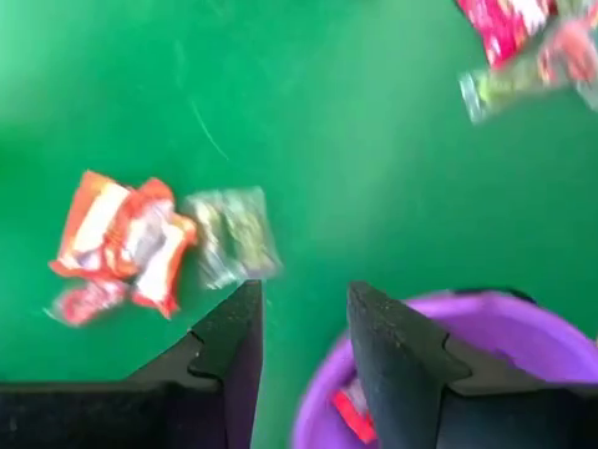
Operator: If detections are sorted by top-left-origin y in descending order, which comes first, the red candy at <354, 412> or the purple cup at <531, 339>?
Robot: the red candy
Operator: In the camera's image, would moving the purple cup at <531, 339> straight to the right head it toward the red candy at <354, 412>?
Robot: no
Operator: If the purple cup at <531, 339> were in the middle of the frame, which direction, right or left, would the camera turn to put the red candy at <354, 412> there instead?
Robot: left
Operator: If the purple cup at <531, 339> and the red candy at <354, 412> were slid sideways until both sat on one line of sight from the camera, which would block the view of the other, the red candy at <354, 412> or the purple cup at <531, 339>?
Robot: the purple cup
Operator: Is it correct to say that the purple cup at <531, 339> sits farther from the camera than the red candy at <354, 412>?
Robot: no
